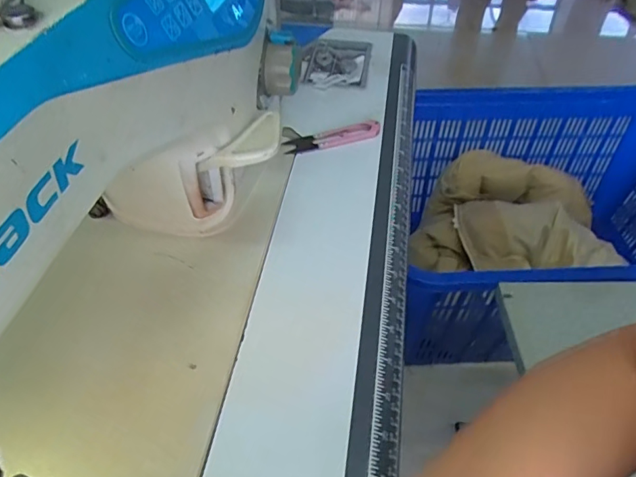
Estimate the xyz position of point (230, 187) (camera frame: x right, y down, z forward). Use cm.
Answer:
(-6.9, -4.0, 38.4)

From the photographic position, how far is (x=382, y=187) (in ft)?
1.510

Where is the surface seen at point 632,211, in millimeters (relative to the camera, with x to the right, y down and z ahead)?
(790, -67, 1223)

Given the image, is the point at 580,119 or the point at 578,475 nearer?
the point at 578,475

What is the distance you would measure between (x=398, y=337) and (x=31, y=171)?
0.261m

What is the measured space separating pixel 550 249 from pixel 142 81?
982 millimetres

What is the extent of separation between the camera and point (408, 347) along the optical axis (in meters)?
1.029

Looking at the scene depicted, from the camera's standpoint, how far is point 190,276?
1.246 feet

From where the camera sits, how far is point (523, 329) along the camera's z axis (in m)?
0.670

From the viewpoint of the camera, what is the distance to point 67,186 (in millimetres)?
198

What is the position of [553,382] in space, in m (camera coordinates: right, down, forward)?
(0.142, 0.087, 0.294)

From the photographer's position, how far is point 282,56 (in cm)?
37.3

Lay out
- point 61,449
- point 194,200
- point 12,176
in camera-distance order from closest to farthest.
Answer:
point 12,176 → point 61,449 → point 194,200

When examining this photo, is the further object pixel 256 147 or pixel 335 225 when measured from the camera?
pixel 335 225

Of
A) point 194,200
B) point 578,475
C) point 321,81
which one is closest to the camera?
point 578,475

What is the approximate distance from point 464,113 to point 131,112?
3.436 feet

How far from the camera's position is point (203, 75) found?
278mm

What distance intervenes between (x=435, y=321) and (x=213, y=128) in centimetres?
75.2

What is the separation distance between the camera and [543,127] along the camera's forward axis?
1140 millimetres

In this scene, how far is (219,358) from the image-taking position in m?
0.334

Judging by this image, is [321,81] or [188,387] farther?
[321,81]

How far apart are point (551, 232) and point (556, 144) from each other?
279 mm

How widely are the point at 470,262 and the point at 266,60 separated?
0.812 m
